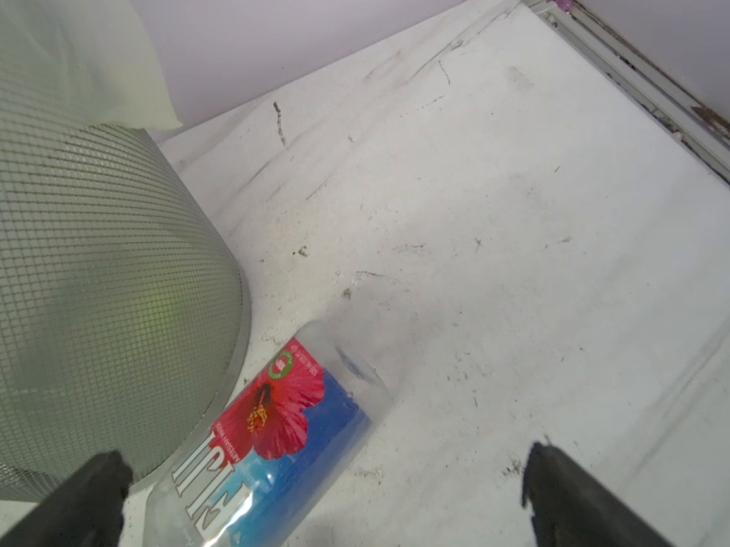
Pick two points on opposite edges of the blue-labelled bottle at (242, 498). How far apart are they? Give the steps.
Real size ≈ 7.1 cm
Edge pixels: (183, 446), (287, 537)
Size in the image = √((287 - 183)² + (537 - 446)²) = 138 px
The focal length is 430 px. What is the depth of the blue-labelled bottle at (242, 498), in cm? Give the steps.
Distance from the camera = focal length × real size / size in the image = 430 × 7.1 / 138 = 22.1 cm
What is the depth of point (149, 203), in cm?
22.7
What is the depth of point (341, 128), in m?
0.421
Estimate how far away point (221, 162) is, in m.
0.455
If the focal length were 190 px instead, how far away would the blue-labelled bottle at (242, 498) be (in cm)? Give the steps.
Distance from the camera = focal length × real size / size in the image = 190 × 7.1 / 138 = 9.8 cm
